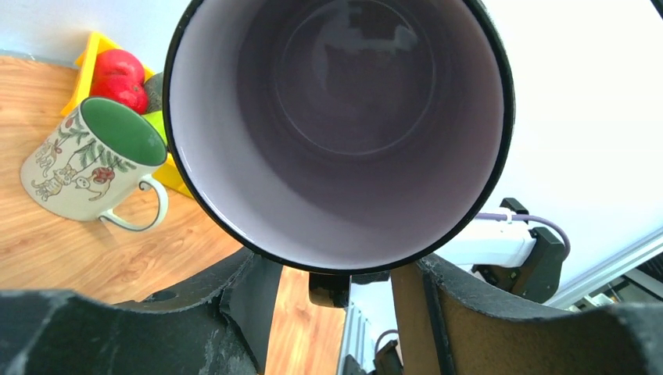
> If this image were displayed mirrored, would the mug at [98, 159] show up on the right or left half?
Right.
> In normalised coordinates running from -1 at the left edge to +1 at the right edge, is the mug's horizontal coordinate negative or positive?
Negative.
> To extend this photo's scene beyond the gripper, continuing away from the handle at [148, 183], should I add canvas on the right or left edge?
Right.
